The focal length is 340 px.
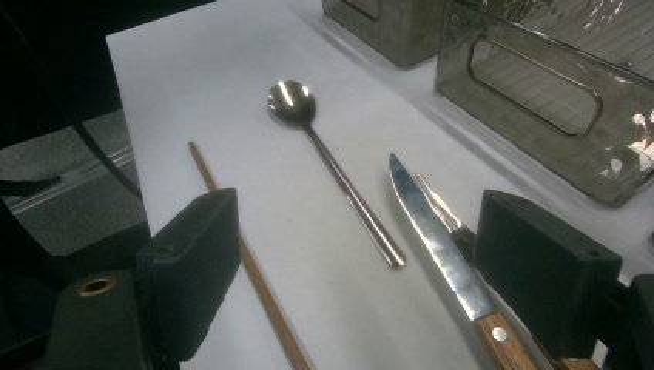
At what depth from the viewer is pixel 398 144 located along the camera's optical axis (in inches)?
9.58

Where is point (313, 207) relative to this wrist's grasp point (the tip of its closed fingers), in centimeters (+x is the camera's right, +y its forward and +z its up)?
(-1.7, 10.6, -0.8)

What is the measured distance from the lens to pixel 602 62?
0.153 meters

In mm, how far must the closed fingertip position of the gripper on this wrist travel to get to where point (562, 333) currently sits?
64

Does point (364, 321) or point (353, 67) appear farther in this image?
point (353, 67)

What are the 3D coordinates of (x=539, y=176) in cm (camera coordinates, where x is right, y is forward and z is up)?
(13.5, 21.1, 0.5)

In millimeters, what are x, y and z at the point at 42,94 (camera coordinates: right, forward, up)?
(-911, 1067, 290)

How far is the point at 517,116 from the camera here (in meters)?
0.211

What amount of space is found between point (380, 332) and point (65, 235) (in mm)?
1208

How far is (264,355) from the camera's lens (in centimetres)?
16.7

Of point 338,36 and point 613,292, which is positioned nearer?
point 613,292

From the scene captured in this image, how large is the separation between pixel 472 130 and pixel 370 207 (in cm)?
9.9

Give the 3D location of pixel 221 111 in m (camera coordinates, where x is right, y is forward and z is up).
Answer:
(-0.092, 0.292, 0.064)

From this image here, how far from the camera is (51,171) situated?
121.5 cm

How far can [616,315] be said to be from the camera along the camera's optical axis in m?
0.063

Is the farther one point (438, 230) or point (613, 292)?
point (438, 230)

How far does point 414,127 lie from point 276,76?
0.463 ft

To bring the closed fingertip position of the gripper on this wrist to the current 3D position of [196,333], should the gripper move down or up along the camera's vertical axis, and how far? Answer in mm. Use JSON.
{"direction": "down", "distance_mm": 24}

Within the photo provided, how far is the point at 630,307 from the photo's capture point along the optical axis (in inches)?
2.38

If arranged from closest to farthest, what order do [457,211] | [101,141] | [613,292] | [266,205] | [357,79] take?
1. [613,292]
2. [457,211]
3. [266,205]
4. [357,79]
5. [101,141]

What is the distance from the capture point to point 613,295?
0.065m

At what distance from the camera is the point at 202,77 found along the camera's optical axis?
328 millimetres

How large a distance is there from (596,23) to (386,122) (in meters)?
0.221

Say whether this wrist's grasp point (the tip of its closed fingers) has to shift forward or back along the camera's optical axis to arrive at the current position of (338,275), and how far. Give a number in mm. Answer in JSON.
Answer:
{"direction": "forward", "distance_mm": 76}

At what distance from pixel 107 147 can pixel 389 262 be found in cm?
139.5

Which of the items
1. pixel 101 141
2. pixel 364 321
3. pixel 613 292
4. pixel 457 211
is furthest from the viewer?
pixel 101 141

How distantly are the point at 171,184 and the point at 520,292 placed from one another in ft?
0.764
